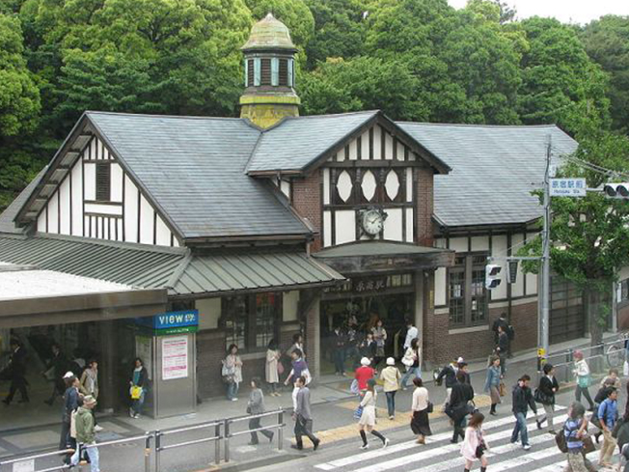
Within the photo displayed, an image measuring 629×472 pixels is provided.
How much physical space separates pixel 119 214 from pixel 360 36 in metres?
40.0

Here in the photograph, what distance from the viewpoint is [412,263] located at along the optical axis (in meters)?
27.6

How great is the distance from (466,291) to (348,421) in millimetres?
9011

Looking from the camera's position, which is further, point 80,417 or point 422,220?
point 422,220

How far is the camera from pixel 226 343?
2509cm

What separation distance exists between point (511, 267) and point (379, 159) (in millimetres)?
5015

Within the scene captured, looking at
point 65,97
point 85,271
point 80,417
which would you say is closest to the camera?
point 80,417

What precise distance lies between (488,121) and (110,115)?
36.9 metres

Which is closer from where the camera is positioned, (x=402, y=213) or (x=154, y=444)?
(x=154, y=444)

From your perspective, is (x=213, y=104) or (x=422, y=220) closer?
(x=422, y=220)

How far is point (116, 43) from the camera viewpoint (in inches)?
1891

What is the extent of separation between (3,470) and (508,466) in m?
9.89

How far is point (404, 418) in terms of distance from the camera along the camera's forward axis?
23.2 meters

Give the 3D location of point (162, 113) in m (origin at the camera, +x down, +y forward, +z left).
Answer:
(-6.09, 46.72, 7.55)

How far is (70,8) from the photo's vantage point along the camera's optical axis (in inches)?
1864

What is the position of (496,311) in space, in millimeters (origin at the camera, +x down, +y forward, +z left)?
(2518, 31334, -6085)

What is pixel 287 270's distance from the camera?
2514 cm

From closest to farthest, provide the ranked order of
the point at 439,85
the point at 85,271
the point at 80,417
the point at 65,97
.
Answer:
the point at 80,417, the point at 85,271, the point at 65,97, the point at 439,85

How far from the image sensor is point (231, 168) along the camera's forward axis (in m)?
27.9

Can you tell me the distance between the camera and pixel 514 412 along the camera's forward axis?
66.7ft

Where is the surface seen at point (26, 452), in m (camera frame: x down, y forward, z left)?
(4.57, 19.92, 6.09)

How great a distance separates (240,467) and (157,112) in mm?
30725

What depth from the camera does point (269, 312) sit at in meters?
26.1
